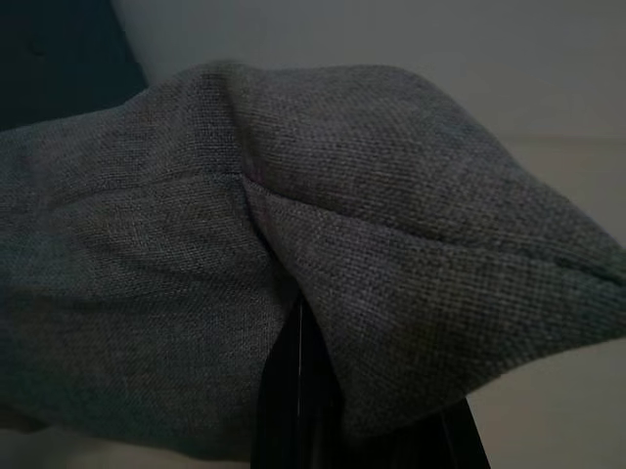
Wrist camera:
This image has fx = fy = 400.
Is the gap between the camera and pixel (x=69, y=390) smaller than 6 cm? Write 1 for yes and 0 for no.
0

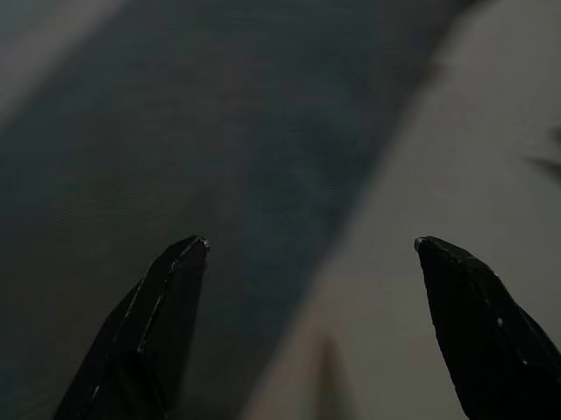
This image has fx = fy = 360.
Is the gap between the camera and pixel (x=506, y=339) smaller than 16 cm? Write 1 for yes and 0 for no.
1

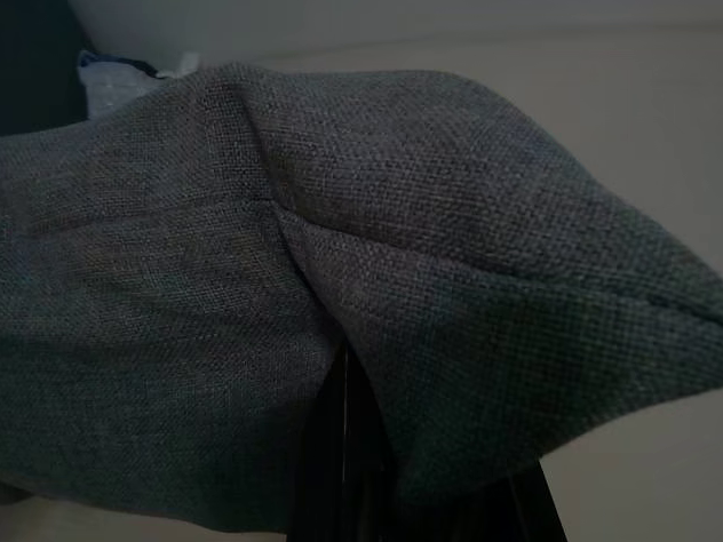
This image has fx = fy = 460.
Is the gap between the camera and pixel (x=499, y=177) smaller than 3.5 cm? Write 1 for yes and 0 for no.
0

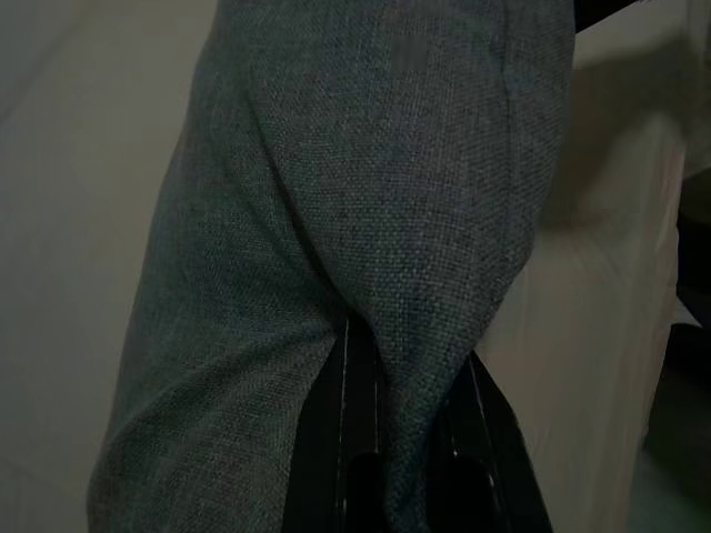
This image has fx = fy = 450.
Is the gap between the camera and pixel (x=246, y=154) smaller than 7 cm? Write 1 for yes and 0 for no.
0

